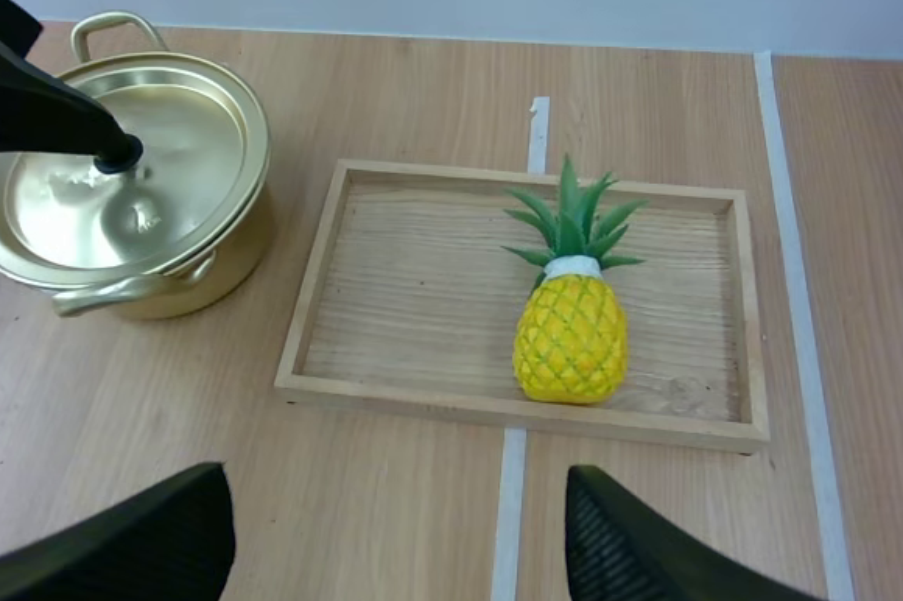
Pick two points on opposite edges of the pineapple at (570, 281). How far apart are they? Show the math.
Physical size ~ 12.2 cm
Edges: (564, 403), (576, 179)
Apparent size = sqrt((576 - 564)**2 + (403 - 179)**2) = 224 px
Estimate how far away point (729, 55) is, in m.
0.454
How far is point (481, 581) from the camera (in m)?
0.303
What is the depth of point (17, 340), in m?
0.374
